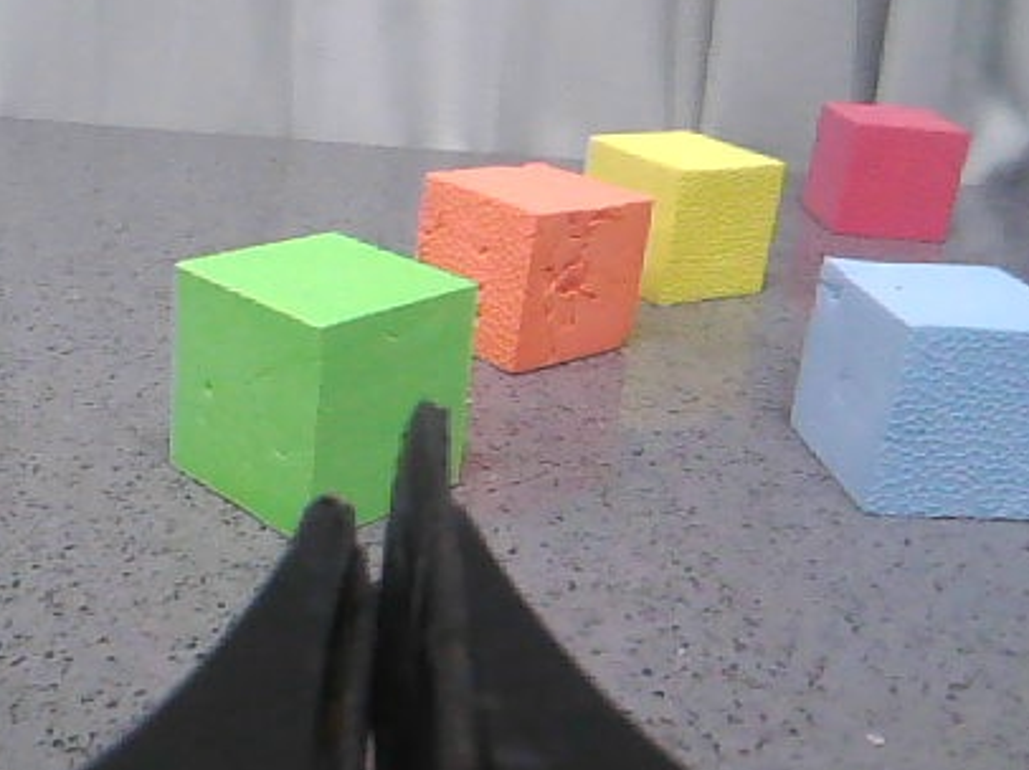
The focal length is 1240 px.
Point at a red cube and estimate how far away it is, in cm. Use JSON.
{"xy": [885, 168], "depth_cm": 65.1}
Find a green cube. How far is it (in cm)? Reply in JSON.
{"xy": [315, 338], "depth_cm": 30.4}
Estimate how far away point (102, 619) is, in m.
0.286
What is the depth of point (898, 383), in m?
0.352
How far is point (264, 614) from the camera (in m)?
0.098
